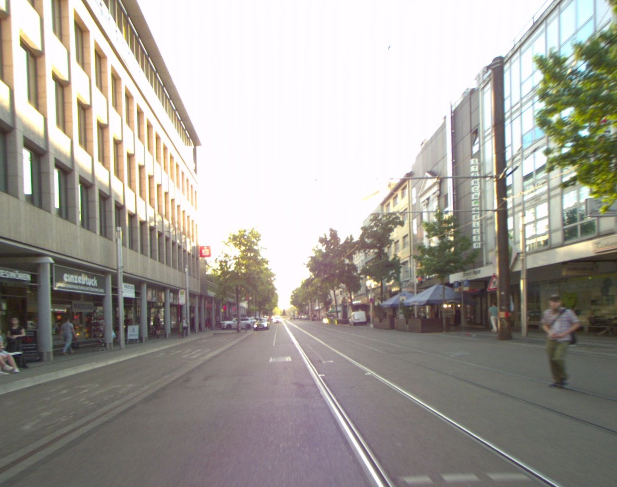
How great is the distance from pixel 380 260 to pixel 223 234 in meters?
16.8

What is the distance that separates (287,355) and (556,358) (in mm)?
9865

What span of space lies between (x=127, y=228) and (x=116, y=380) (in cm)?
1238

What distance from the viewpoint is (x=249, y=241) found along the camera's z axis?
1617 inches

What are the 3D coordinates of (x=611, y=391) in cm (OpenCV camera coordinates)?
(580, 284, 725)

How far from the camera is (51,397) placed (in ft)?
25.7

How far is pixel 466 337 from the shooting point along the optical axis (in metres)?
20.6

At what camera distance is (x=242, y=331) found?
3994cm

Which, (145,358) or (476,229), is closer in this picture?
(145,358)

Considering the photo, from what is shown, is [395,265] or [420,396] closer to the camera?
[420,396]

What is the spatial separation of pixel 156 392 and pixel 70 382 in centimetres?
299

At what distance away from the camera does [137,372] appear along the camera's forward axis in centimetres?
1153

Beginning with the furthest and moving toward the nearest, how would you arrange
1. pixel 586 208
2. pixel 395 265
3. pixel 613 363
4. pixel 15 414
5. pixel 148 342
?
pixel 395 265 → pixel 148 342 → pixel 586 208 → pixel 613 363 → pixel 15 414

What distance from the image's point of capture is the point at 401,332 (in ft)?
91.8

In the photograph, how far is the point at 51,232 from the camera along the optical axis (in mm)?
13607

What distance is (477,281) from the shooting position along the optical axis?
27853mm

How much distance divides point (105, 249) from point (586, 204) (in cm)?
2138

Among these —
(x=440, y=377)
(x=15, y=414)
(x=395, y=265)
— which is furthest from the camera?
(x=395, y=265)

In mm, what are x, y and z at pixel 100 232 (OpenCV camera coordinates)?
(-9866, -484, 18274)

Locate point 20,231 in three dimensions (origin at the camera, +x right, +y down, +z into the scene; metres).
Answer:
(-9.03, -0.34, 11.98)

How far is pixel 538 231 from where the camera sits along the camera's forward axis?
23.2 m

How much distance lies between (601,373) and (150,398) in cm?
1043

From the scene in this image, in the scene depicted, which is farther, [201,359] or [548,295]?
[548,295]
